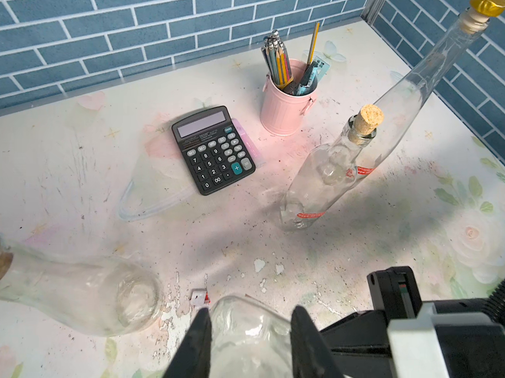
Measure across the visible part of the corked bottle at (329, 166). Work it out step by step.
True size ≈ 6.5 cm
Edges: (313, 150), (350, 188)
Size in the image = √((350 - 313)² + (188 - 150)²) = 53 px
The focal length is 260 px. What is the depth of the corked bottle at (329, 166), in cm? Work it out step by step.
Distance from the camera = focal length · true size / size in the image = 260 · 6.5 / 53 = 31.9 cm
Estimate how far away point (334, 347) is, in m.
0.189
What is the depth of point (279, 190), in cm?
50.4
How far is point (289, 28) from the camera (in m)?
0.725
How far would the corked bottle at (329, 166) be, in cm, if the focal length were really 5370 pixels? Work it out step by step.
Distance from the camera = focal length · true size / size in the image = 5370 · 6.5 / 53 = 658.6 cm
